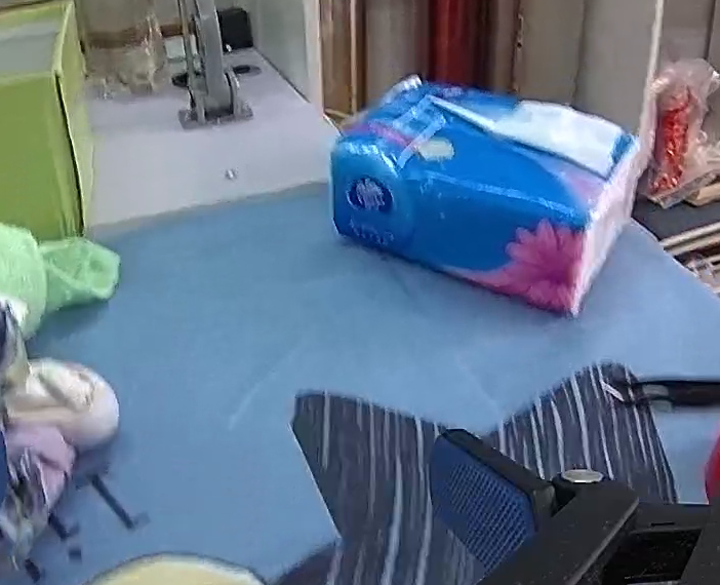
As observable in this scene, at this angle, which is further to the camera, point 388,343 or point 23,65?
point 23,65

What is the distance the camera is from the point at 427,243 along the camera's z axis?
0.37 metres

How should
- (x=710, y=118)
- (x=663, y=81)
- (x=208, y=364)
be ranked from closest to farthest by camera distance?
1. (x=208, y=364)
2. (x=663, y=81)
3. (x=710, y=118)

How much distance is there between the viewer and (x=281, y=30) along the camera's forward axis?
21.16 inches

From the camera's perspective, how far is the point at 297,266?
0.38 meters

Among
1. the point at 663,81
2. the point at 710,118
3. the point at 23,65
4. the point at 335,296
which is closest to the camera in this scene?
the point at 335,296

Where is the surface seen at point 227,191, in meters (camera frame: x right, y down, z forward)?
(-0.073, -0.056, 0.416)

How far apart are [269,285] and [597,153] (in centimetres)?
16.7

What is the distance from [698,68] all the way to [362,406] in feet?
2.12

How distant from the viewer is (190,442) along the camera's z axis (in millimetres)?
285

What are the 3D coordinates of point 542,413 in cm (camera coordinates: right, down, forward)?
(7.4, 4.8, 29.8)

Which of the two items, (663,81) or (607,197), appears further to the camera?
(663,81)

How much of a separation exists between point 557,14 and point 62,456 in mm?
606

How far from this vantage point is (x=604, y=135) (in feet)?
1.12

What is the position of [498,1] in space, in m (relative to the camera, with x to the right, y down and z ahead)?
(0.144, -0.280, 0.706)

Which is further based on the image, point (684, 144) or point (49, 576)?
point (684, 144)

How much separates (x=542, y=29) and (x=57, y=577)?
63.3 centimetres

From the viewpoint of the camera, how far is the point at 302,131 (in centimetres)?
47.6

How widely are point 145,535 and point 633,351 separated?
221 mm

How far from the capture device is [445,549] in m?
0.25

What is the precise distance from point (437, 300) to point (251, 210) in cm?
11.9

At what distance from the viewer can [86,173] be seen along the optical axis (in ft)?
1.26

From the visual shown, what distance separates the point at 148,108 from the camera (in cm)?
50.8
